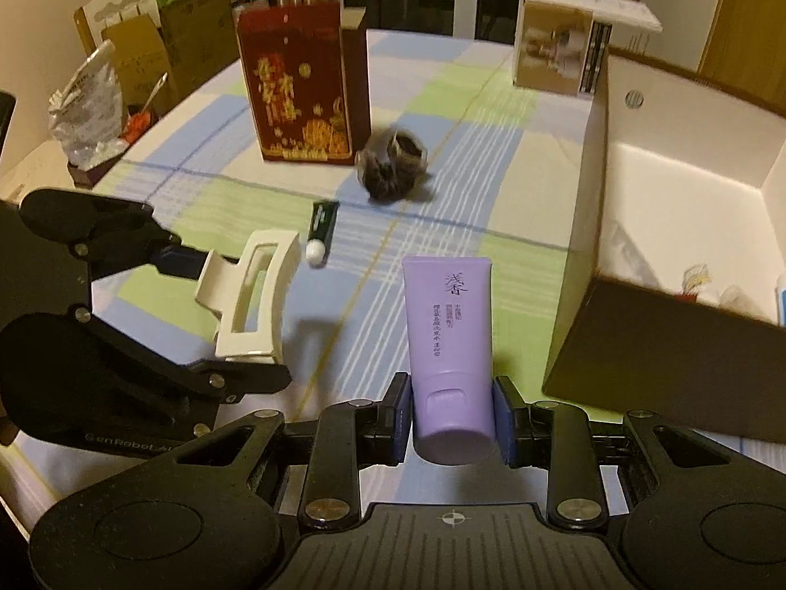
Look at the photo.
Tell me if the purple tube is wider than 12 mm.
Yep
Camera-to-box seen at <704, 174> range?
Around 441 mm
